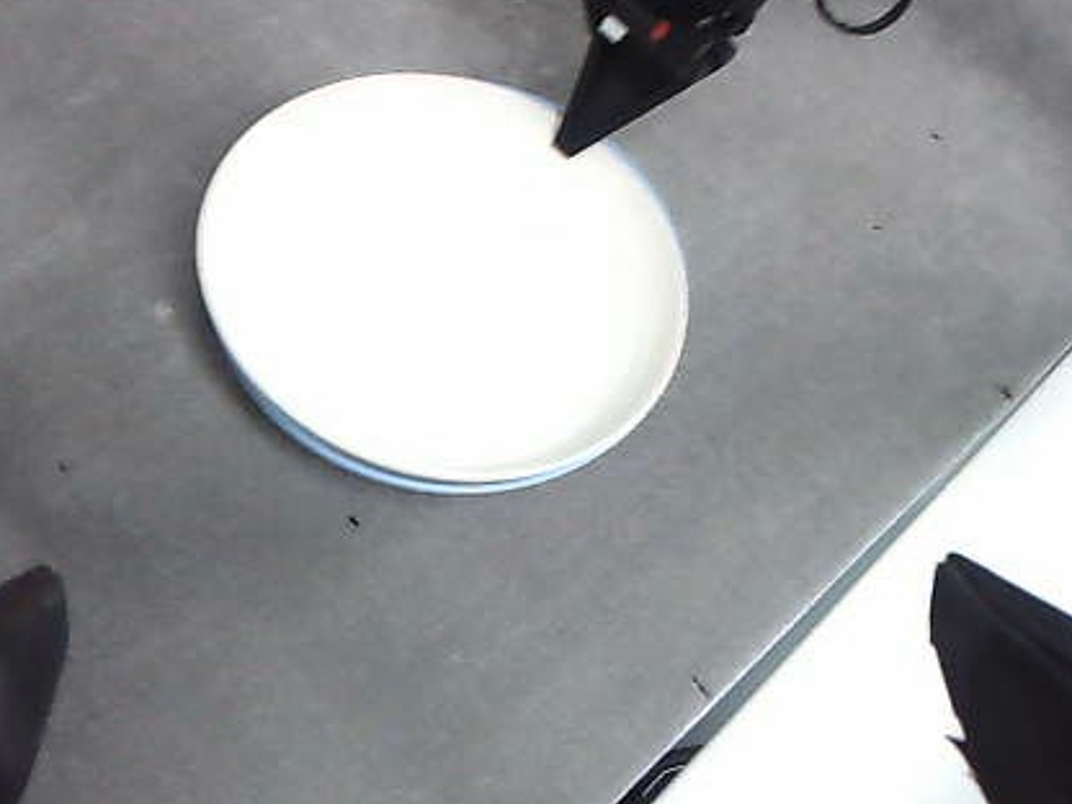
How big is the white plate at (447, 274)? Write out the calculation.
True size ≈ 22.3 cm
Opposite edges: (199, 283), (686, 283)
Size in the image = 686 − 199 = 487 px
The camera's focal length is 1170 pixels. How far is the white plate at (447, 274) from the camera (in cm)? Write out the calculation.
Depth = focal length × true size ÷ size in the image = 1170 × 22.3 ÷ 487 = 53.6 cm
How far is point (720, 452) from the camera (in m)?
0.533
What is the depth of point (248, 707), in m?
0.451
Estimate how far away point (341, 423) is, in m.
0.496
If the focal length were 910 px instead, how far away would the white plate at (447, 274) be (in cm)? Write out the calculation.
Depth = focal length × true size ÷ size in the image = 910 × 22.3 ÷ 487 = 41.7 cm
